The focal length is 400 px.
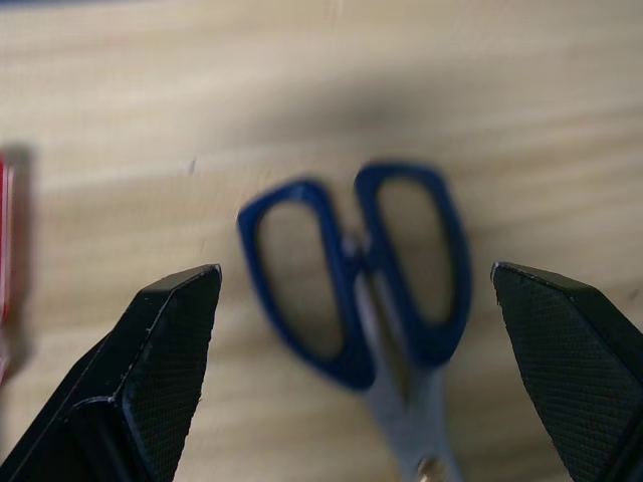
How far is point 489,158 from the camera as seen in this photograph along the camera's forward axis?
0.609 feet

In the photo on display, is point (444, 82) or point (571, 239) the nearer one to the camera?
point (571, 239)

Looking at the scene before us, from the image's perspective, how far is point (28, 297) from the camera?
153mm

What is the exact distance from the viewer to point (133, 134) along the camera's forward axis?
180mm

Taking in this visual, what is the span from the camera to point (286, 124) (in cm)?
18.6

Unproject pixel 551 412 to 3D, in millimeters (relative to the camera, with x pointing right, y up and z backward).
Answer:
(47, -34, -78)

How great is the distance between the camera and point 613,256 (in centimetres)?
17.2

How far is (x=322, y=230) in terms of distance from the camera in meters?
0.166

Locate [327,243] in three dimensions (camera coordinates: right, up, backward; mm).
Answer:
(3, 0, -163)

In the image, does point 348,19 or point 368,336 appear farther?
point 348,19

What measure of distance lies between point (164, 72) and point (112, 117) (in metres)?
0.034

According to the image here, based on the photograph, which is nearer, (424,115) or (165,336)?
(165,336)

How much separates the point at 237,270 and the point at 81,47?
14.2cm

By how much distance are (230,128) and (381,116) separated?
0.235 feet

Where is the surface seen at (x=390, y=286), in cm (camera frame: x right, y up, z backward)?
(2.8, -1.8, -15.8)

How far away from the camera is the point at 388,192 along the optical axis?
0.175 m

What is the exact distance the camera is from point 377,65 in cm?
20.1

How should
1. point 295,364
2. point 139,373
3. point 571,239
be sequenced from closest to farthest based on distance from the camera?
point 139,373, point 295,364, point 571,239

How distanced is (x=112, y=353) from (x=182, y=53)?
179 mm

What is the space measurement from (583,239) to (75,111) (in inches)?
9.38

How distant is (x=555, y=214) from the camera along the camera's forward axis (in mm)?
177

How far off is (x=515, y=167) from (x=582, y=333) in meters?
0.135

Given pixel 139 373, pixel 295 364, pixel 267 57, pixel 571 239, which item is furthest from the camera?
pixel 267 57
